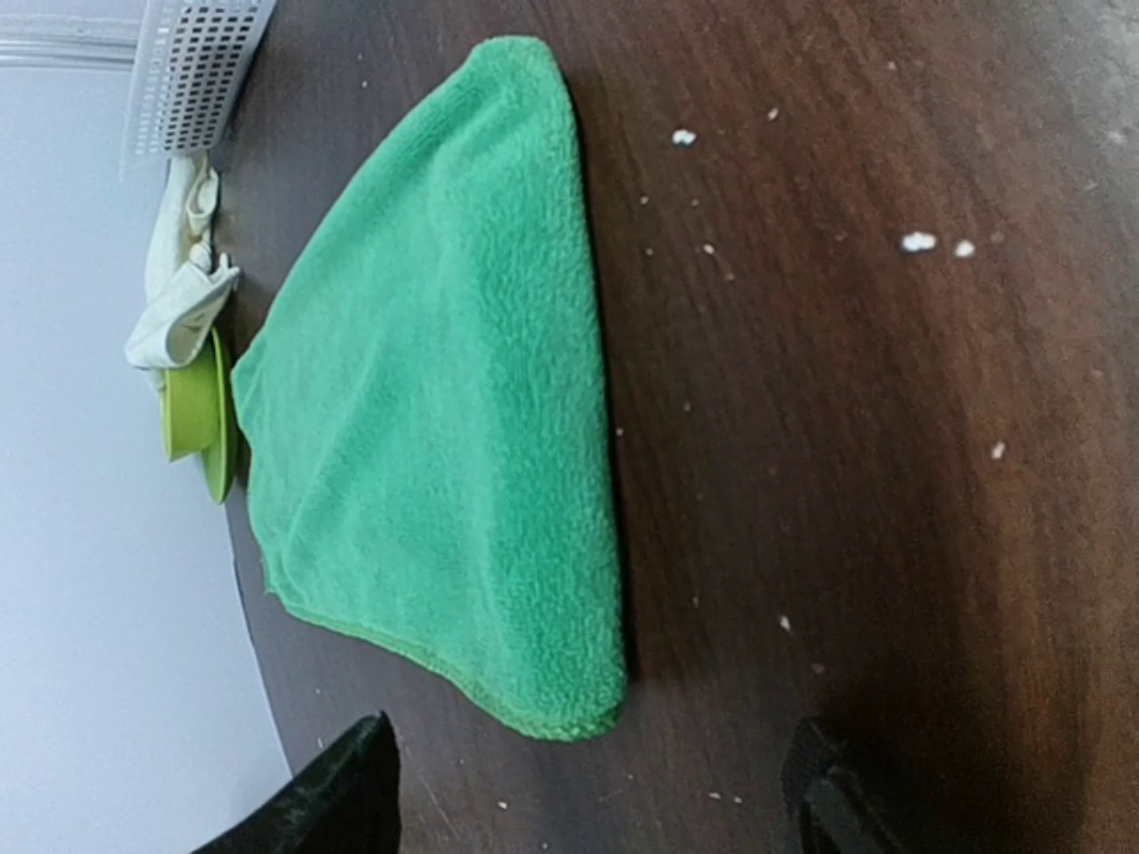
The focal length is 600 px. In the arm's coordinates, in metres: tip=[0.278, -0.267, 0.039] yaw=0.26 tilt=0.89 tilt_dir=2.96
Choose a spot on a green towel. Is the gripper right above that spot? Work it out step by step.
Green towel: pixel (420, 378)
Going straight down, the gripper lands at: (696, 699)
Gap right in the picture: about -0.080 m
Gap up in the picture: about 0.065 m
Picture right, in the arm's axes = (cos(yaw), sin(yaw)) = (cos(0.26), sin(0.26)) = (0.966, 0.257)
Picture up, in the arm's axes = (-sin(yaw), cos(yaw)) = (-0.257, 0.966)
Move = gap right * picture right + gap up * picture up = -0.080 * (0.966, 0.257) + 0.065 * (-0.257, 0.966) = (-0.094, 0.042) m
New position = tip + move = (0.278, -0.267) + (-0.094, 0.042) = (0.184, -0.225) m
Distance to move = sqrt((-0.094)^2 + 0.042^2) = 0.103 m
Lined up (within 0.02 m)? 0.103 >= 0.02, so no
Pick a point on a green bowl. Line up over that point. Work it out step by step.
Green bowl: pixel (191, 401)
Going straight down, the gripper lands at: (696, 699)
Gap right in the picture: about -0.425 m
Gap up in the picture: about 0.060 m
Picture right, in the arm's axes = (cos(yaw), sin(yaw)) = (cos(0.26), sin(0.26)) = (0.966, 0.257)
Picture up, in the arm's axes = (-sin(yaw), cos(yaw)) = (-0.257, 0.966)
Move = gap right * picture right + gap up * picture up = -0.425 * (0.966, 0.257) + 0.060 * (-0.257, 0.966) = (-0.426, -0.051) m
New position = tip + move = (0.278, -0.267) + (-0.426, -0.051) = (-0.148, -0.318) m
Distance to move = sqrt((-0.426)^2 + (-0.051)^2) = 0.429 m
Lined up already (within 0.02 m)? 0.429 >= 0.02, so no
